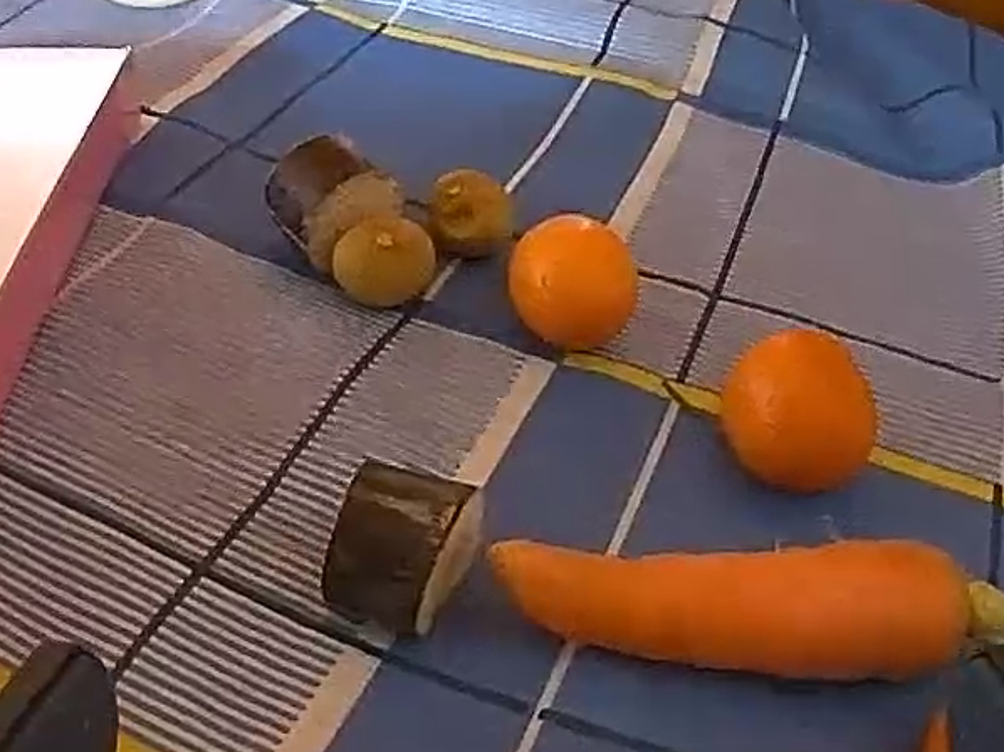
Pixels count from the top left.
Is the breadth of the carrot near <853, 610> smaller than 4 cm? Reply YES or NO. YES
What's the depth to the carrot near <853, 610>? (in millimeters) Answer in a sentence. From the viewpoint of this photo, the carrot near <853, 610> is 199 mm away.
